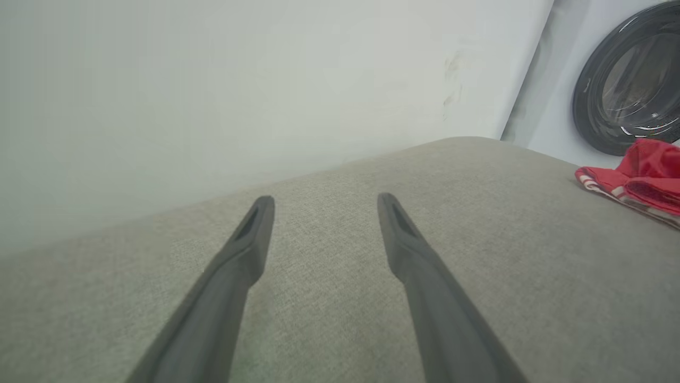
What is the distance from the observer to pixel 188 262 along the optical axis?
16.7cm

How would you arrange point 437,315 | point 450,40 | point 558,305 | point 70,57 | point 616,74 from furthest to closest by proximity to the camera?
point 616,74 > point 450,40 > point 70,57 > point 558,305 > point 437,315

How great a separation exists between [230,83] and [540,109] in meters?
1.01

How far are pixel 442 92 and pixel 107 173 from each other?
2.220 feet

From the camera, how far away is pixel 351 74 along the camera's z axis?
46.7 centimetres

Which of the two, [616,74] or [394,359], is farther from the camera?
[616,74]

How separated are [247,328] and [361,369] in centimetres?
5.8

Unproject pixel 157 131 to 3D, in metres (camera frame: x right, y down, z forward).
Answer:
(-0.226, -0.064, 0.319)

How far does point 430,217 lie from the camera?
22.3cm

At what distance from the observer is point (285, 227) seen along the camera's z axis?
204mm

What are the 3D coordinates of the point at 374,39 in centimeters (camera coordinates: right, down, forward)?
(6.5, -25.9, 46.6)

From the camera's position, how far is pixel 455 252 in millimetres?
184

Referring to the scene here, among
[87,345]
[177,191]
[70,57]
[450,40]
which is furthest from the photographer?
[450,40]

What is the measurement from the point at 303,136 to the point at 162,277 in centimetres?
33.6

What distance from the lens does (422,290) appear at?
68 millimetres

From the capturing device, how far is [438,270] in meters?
0.07

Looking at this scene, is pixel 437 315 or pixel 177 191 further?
pixel 177 191

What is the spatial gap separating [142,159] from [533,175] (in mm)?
495

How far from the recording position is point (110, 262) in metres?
0.17

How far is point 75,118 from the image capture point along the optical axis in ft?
0.87

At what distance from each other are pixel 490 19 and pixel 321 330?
0.81 m

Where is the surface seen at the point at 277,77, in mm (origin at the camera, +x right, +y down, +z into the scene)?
(-92, -157, 386)

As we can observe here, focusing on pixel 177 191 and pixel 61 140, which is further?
pixel 177 191
